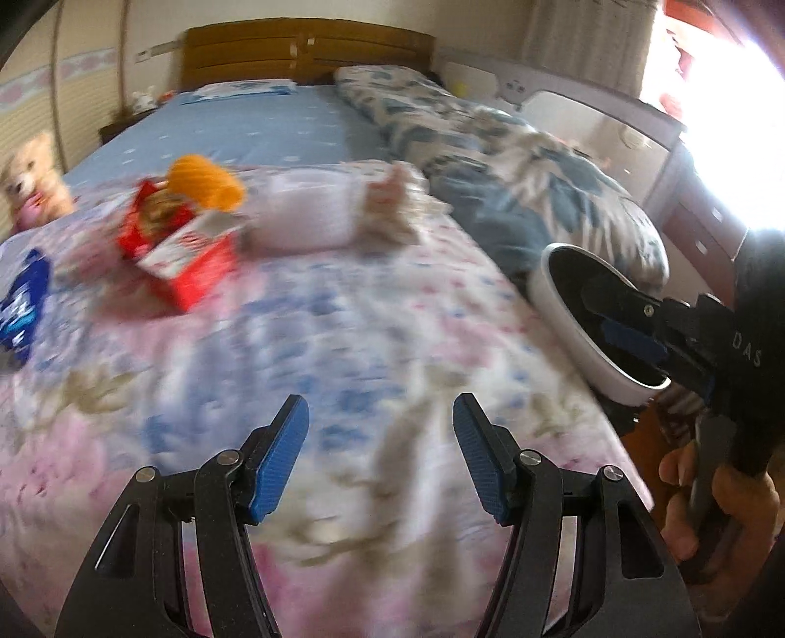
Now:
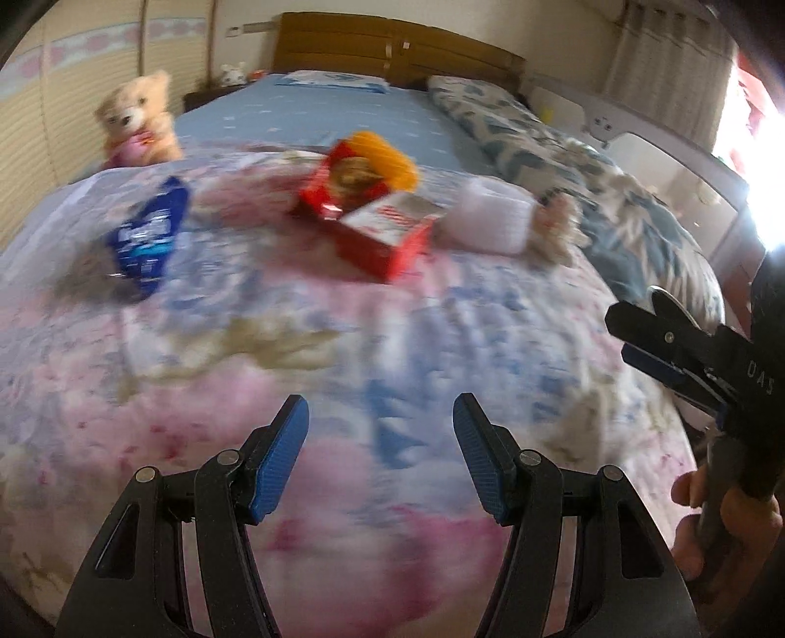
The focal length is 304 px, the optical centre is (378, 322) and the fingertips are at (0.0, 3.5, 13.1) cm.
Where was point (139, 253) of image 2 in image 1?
[9, 329]
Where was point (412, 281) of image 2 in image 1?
[209, 305]
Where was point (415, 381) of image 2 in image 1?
[188, 414]
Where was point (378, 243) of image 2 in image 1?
[159, 279]
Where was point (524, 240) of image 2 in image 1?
[351, 227]
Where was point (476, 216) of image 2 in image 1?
[281, 215]
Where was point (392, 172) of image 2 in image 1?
[203, 192]
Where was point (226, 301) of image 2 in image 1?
[68, 357]
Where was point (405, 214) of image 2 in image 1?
[204, 236]
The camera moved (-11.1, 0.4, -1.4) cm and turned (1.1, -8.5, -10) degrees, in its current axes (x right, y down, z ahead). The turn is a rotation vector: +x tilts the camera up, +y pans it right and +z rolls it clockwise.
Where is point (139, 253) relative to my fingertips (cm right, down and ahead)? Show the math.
Match in image 1: (9, 329)
Lens distortion: too large to triangulate
Depth by eye ≈ 14.7 cm
Right of the camera ≈ -15.5 cm
Down from the camera ≈ -4.5 cm
Offset = (right, down, depth) - fingertips = (-15.5, -4.5, 14.7) - (0.0, 3.5, 13.1) = (-15.5, -8.0, 1.6) cm
Would closing now pinch that exact spot? no
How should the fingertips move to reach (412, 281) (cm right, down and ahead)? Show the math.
Match in image 1: (209, 305)
Lens distortion: too large to triangulate
Depth by eye ≈ 21.9 cm
Right of the camera = (x - centre x) * depth / focal length = (412 - 378) * 21.9 / 304 = 2.4 cm
Down from the camera = (y - centre y) * depth / focal length = (281 - 322) * 21.9 / 304 = -3.0 cm
Offset = (right, down, depth) - fingertips = (2.4, -3.0, 21.9) - (0.0, 3.5, 13.1) = (2.4, -6.5, 8.8) cm
Would closing now pinch that exact spot? no
